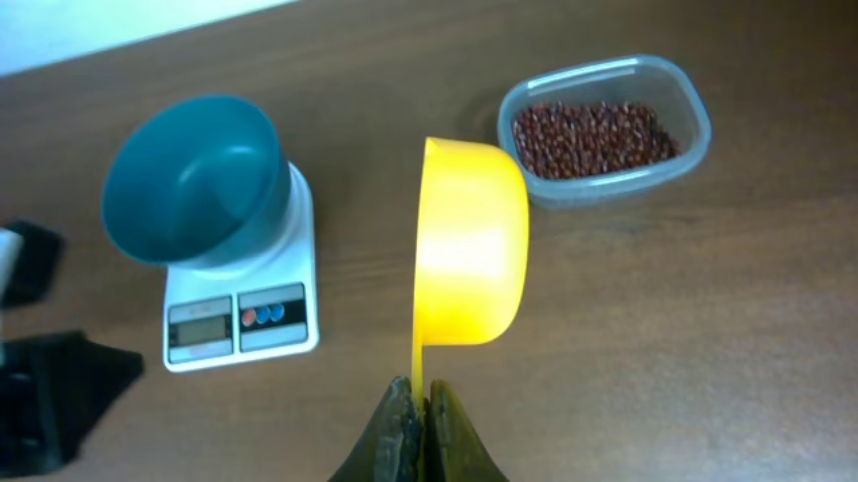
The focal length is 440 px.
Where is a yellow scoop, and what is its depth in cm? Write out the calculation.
Position in the image: (472, 221)
Edge pixels: (415, 272), (524, 277)
Size in the image = √((524 − 415)² + (277 − 272)²) = 109 px
Actual size ≈ 2.6 cm
Depth = focal length × actual size ÷ size in the image = 440 × 2.6 ÷ 109 = 10.5 cm
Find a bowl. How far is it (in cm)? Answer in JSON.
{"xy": [645, 79], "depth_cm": 38.2}
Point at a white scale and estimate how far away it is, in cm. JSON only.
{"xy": [239, 305], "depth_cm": 41.2}
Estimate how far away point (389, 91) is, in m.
0.509
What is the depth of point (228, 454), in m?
0.382
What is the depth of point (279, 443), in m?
0.378
